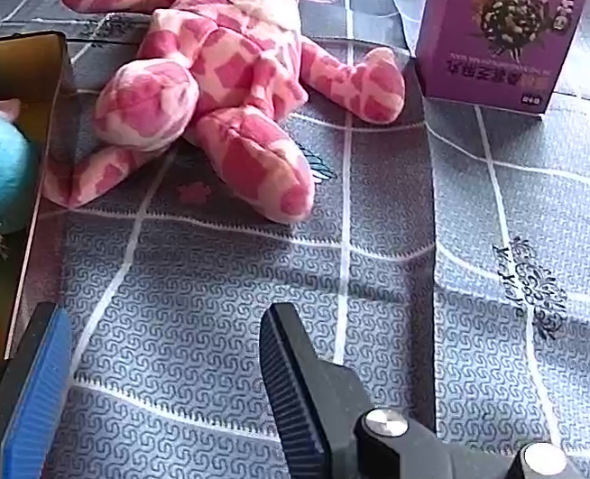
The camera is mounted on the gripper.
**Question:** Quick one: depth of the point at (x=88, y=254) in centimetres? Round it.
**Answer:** 25 cm.

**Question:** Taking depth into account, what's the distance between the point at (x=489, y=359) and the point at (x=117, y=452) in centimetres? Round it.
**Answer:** 16 cm.

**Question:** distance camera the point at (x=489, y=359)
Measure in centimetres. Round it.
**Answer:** 23 cm.

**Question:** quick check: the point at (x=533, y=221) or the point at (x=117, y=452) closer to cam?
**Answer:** The point at (x=117, y=452).

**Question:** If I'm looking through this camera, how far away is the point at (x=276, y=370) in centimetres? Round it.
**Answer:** 10 cm.

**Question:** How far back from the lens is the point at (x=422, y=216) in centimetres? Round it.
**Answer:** 28 cm.

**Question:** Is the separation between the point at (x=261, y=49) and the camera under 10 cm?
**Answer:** No.

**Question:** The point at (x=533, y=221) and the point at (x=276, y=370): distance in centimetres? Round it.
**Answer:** 26 cm.

